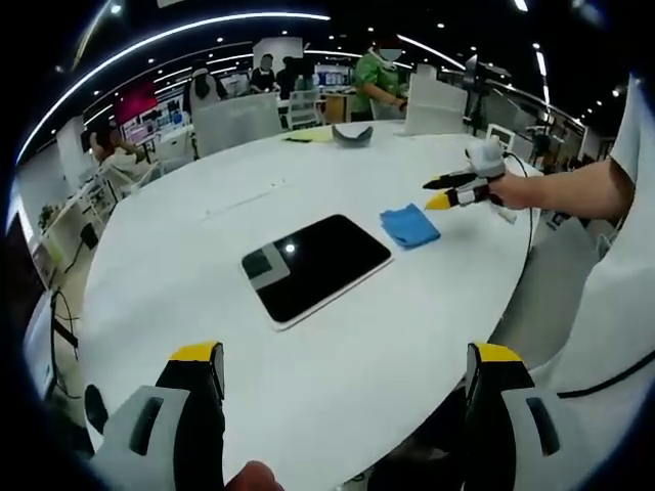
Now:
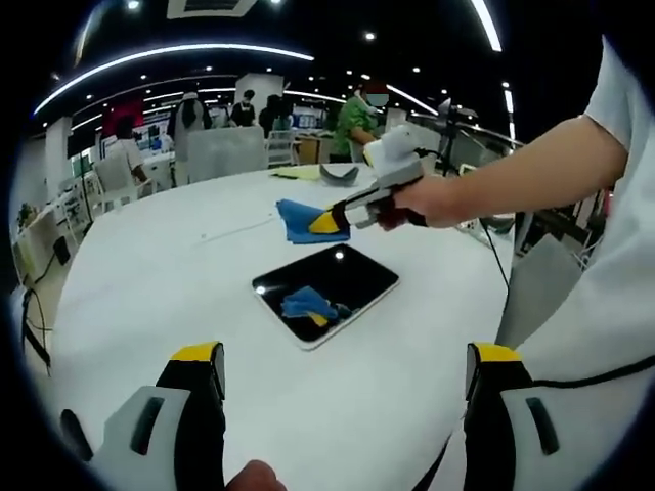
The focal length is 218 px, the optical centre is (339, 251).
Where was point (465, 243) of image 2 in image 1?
[483, 214]
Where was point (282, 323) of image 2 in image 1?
[263, 302]
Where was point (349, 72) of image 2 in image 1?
[371, 29]
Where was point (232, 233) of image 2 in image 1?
[235, 208]
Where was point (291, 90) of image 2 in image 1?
[312, 50]
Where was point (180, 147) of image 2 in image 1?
[196, 121]
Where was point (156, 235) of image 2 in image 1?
[167, 217]
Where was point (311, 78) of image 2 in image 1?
[331, 37]
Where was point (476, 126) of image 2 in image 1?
[509, 85]
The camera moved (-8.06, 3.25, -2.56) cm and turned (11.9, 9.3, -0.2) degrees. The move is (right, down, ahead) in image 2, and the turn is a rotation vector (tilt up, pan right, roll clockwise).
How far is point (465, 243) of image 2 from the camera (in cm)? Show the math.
Same point in image 1: (483, 214)
Lens distortion: too large to triangulate
Estimated depth ≈ 58.4 cm
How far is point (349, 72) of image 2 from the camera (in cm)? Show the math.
Same point in image 1: (371, 29)
Lens distortion: too large to triangulate
Estimated depth ≈ 432.1 cm
